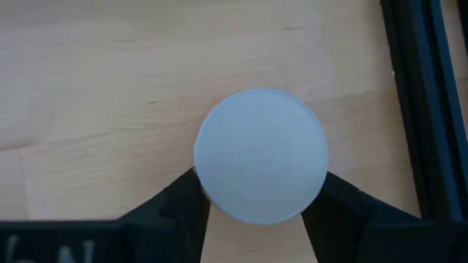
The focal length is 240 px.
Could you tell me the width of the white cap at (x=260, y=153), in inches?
1.7 in or so.
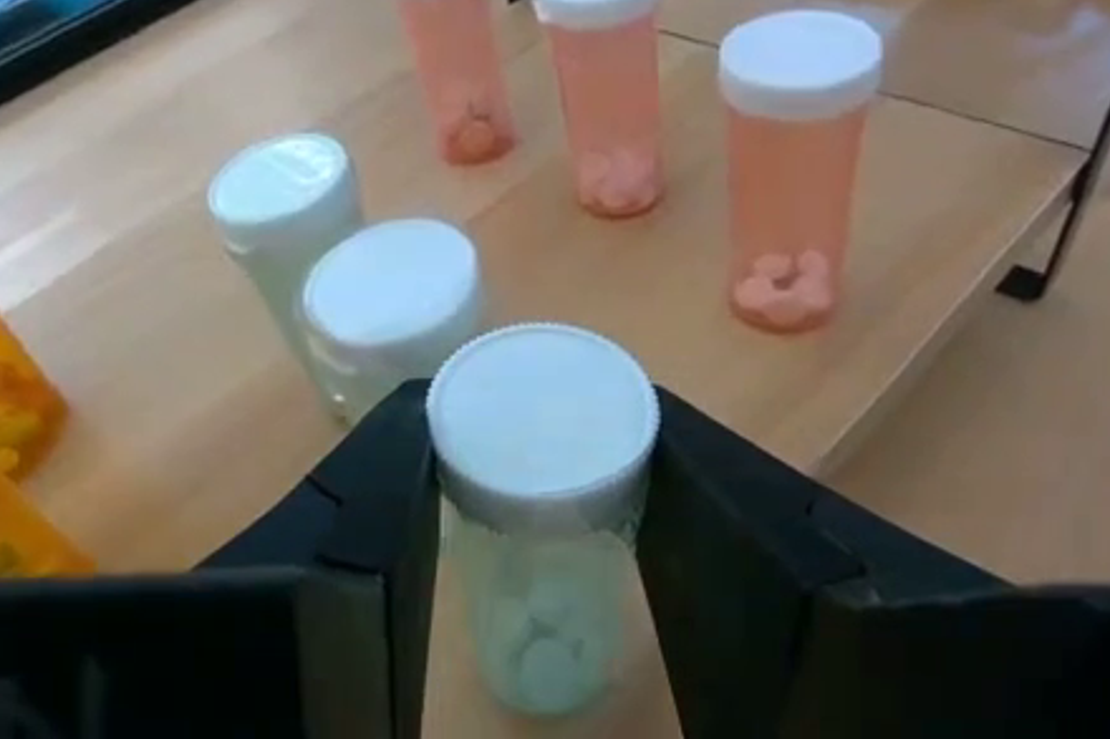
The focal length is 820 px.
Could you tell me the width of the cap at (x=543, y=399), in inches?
1.0 in or so.
